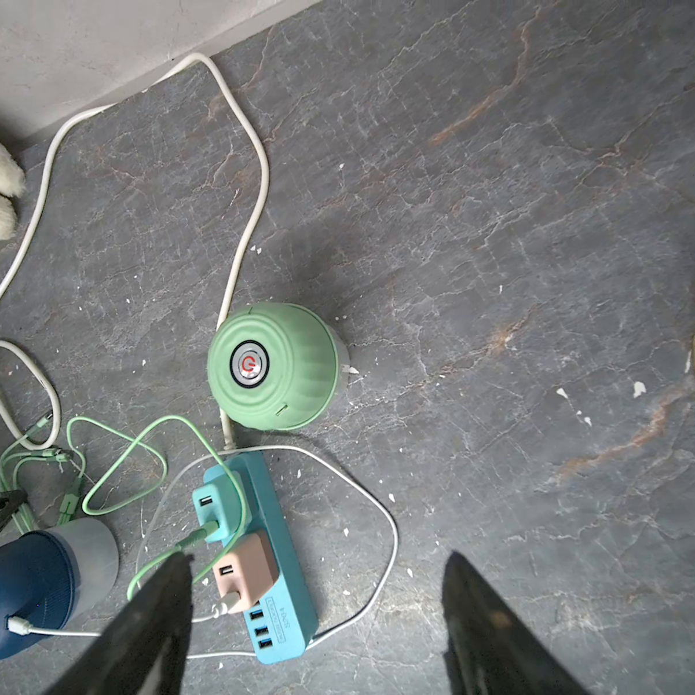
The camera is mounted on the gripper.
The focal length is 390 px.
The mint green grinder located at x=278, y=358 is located 158 mm from the end effector's fingertips.
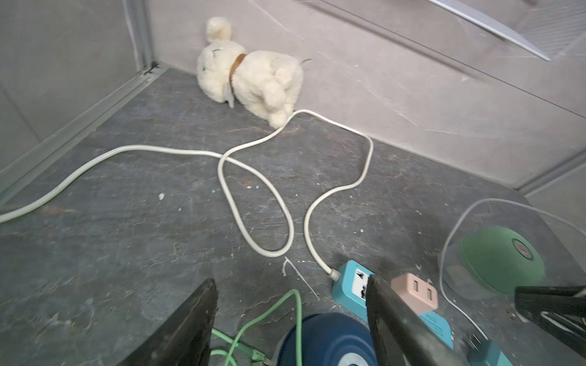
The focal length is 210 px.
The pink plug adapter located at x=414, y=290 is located 226 mm from the end effector's fingertips.
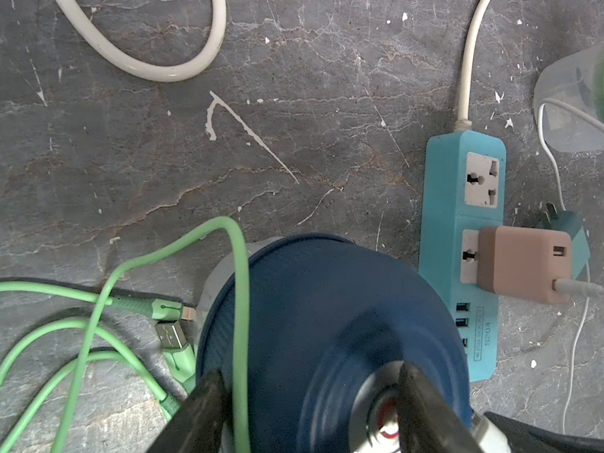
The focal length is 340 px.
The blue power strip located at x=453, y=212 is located 165 mm from the end effector's fingertips.
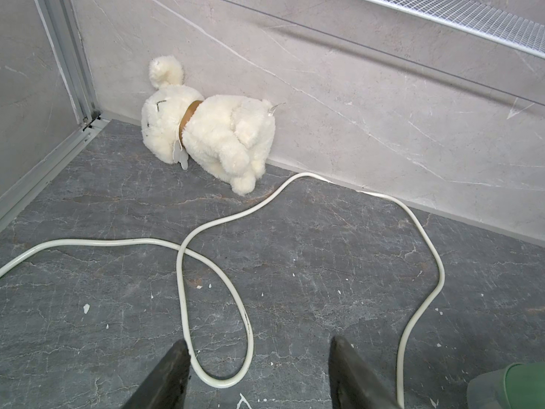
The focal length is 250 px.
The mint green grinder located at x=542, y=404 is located 340 mm from the end effector's fingertips.
